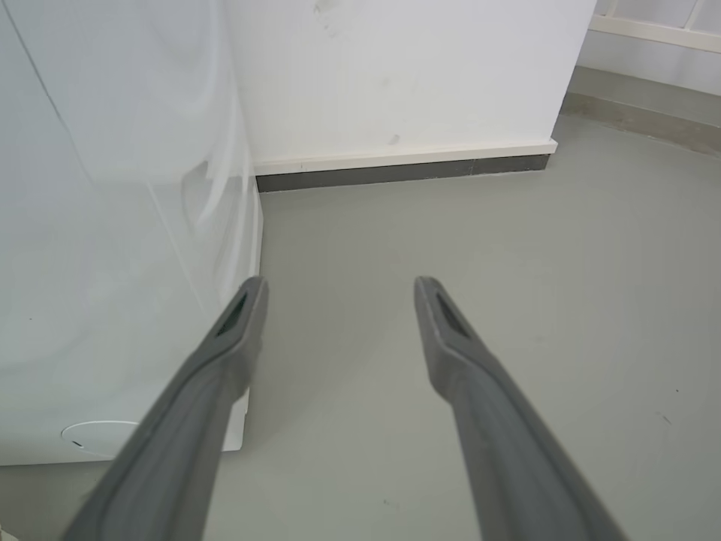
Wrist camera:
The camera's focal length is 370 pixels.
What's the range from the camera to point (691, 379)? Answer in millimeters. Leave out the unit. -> 529
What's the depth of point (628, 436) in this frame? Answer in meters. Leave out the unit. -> 0.474
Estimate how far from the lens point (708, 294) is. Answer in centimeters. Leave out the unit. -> 64.1
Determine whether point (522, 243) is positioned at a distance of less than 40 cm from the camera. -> no
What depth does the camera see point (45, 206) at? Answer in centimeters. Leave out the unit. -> 17.3
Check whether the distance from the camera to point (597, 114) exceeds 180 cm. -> no
